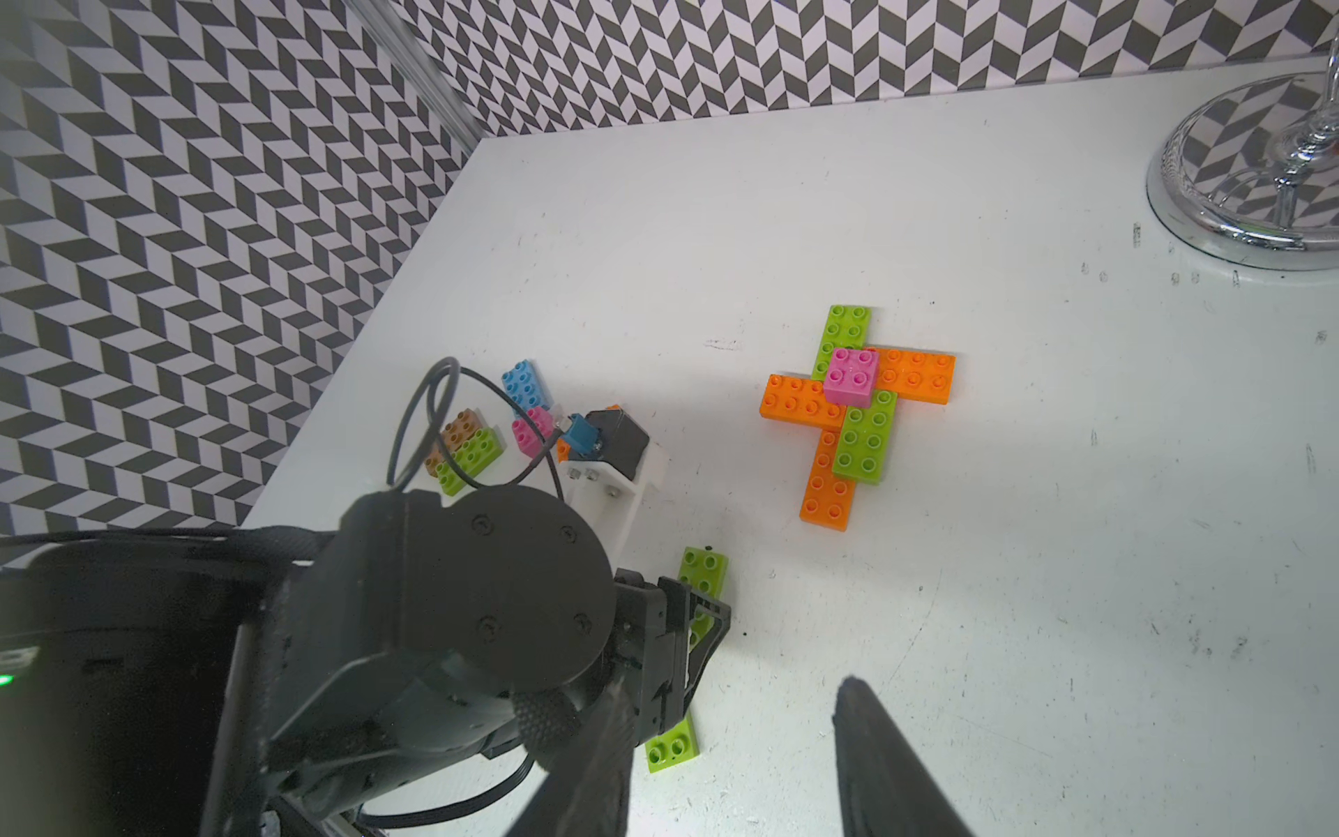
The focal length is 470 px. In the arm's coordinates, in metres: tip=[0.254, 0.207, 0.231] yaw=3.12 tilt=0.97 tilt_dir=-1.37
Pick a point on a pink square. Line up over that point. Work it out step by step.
Pink square: at (852, 374)
Spot straight below the gripper: (804, 692)
Offset right in the picture: about 0.054 m
Offset up in the picture: about 0.178 m
Picture right, in the arm's axes = (cos(yaw), sin(yaw)) = (cos(3.12), sin(3.12)) = (-1.000, 0.022)
Picture up, in the arm's axes = (-sin(yaw), cos(yaw)) = (-0.022, -1.000)
Move = offset right * picture right + offset up * picture up = 0.054 * (-1.000, 0.022) + 0.178 * (-0.022, -1.000) = (-0.058, -0.177) m
Target = tip + move = (0.254, 0.207) + (-0.058, -0.177) = (0.196, 0.030) m
Distance to move = sqrt((-0.058)^2 + (-0.177)^2) = 0.186 m
Lined up before the move (within 0.02 m)? 0.186 >= 0.02, so no
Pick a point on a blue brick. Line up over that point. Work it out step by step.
Blue brick: at (524, 385)
Spot straight below the gripper: (804, 692)
Offset right in the picture: about -0.228 m
Offset up in the picture: about 0.234 m
Picture right, in the arm's axes = (cos(yaw), sin(yaw)) = (cos(3.12), sin(3.12)) = (-1.000, 0.022)
Picture up, in the arm's axes = (-sin(yaw), cos(yaw)) = (-0.022, -1.000)
Move = offset right * picture right + offset up * picture up = -0.228 * (-1.000, 0.022) + 0.234 * (-0.022, -1.000) = (0.223, -0.239) m
Target = tip + move = (0.254, 0.207) + (0.223, -0.239) = (0.477, -0.032) m
Distance to move = sqrt(0.223^2 + (-0.239)^2) = 0.327 m
Lined up before the move (within 0.02 m)? 0.327 >= 0.02, so no
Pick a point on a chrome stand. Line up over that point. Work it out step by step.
Chrome stand: at (1232, 217)
Spot straight below the gripper: (804, 692)
Offset right in the picture: about 0.277 m
Offset up in the picture: about 0.235 m
Picture right, in the arm's axes = (cos(yaw), sin(yaw)) = (cos(3.12), sin(3.12)) = (-1.000, 0.022)
Picture up, in the arm's axes = (-sin(yaw), cos(yaw)) = (-0.022, -1.000)
Move = offset right * picture right + offset up * picture up = 0.277 * (-1.000, 0.022) + 0.235 * (-0.022, -1.000) = (-0.282, -0.229) m
Target = tip + move = (0.254, 0.207) + (-0.282, -0.229) = (-0.028, -0.022) m
Distance to move = sqrt((-0.282)^2 + (-0.229)^2) = 0.363 m
Lined up before the move (within 0.02 m)? 0.363 >= 0.02, so no
